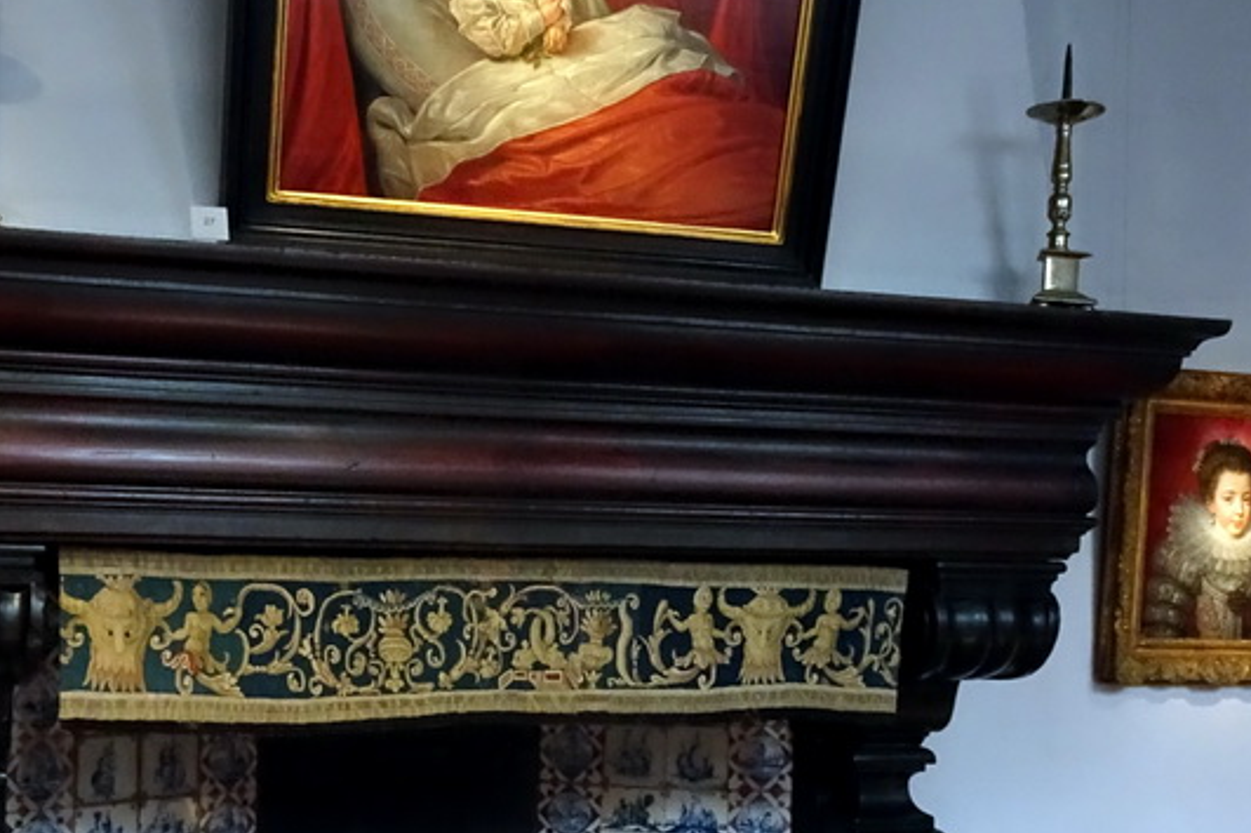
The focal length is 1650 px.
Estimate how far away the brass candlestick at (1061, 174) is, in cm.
236.1
